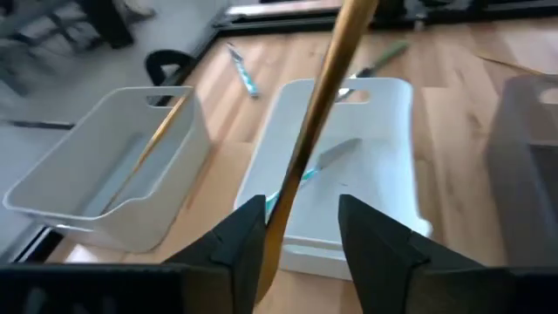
1. is the grey-white bin at [63, 193] left of the jaws
Reply YES or NO.
YES
2. Measure how far the light blue knife at [342, 148] is from the gripper's fingertips.
roughly 0.250 meters
3. Say the depth of the grey-white bin at [63, 193].
roughly 0.321 meters
